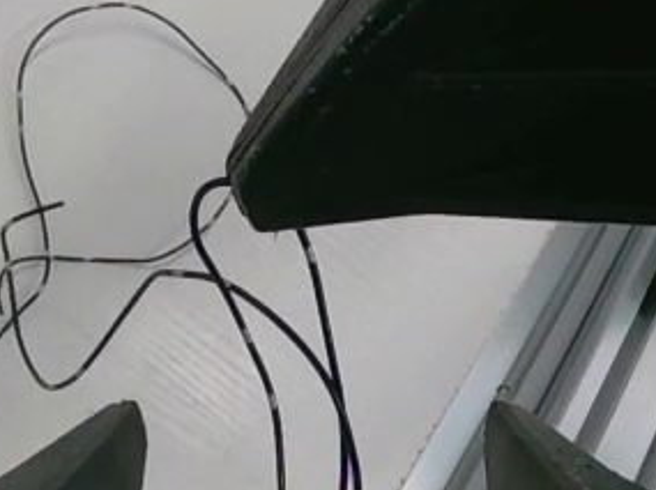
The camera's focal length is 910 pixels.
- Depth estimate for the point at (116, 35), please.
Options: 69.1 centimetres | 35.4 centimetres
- 35.4 centimetres
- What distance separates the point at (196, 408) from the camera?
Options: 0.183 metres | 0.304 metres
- 0.304 metres
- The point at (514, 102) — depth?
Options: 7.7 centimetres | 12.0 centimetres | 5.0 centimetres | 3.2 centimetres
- 12.0 centimetres
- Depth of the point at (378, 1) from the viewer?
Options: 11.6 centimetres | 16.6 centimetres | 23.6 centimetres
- 11.6 centimetres
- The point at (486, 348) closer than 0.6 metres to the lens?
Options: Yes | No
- Yes
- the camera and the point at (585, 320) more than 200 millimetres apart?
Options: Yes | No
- Yes
